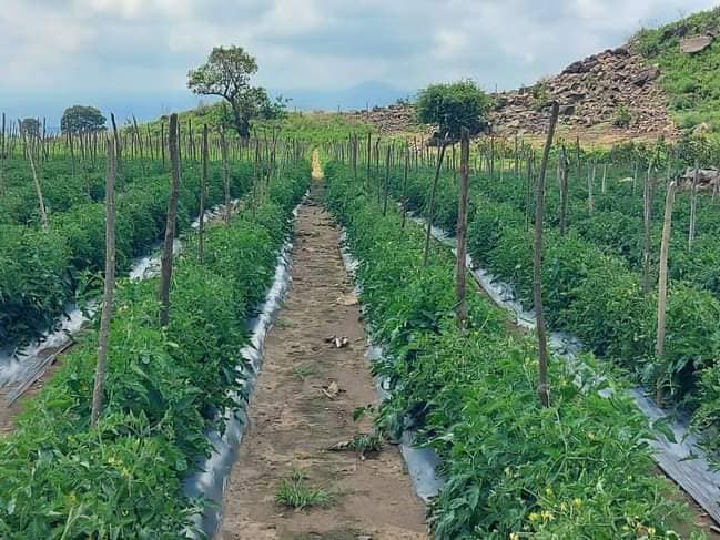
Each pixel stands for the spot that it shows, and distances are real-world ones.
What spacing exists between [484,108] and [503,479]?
1856 inches

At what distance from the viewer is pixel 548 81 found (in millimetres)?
61447

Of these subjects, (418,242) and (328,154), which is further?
(328,154)

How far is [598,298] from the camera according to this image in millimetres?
8650

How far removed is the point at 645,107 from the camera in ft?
160

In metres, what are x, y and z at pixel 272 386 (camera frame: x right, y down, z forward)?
(-0.92, 1.21, 8.80)

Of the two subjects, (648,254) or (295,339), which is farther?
(295,339)

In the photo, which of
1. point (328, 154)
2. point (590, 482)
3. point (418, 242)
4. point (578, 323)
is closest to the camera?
point (590, 482)

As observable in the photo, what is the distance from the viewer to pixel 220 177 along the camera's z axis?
2489 centimetres

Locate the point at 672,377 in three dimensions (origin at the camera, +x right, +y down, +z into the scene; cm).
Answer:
(267, 92, 737)

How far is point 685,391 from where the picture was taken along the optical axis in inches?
293

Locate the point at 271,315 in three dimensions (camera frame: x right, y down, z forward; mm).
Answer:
(-1209, 618, 11474)

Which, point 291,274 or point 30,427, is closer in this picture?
point 30,427

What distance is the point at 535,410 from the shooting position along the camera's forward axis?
4.75 m

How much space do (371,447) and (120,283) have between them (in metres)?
2.65

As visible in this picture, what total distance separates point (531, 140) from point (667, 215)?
3924 centimetres

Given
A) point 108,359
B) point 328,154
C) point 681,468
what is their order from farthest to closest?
point 328,154, point 681,468, point 108,359

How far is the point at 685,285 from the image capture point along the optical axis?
849 centimetres

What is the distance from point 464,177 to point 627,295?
190cm

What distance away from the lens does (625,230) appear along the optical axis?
1380cm

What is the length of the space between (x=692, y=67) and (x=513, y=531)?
5386cm

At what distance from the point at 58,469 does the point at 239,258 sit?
22.1 feet

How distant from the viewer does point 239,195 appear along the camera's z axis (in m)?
26.4
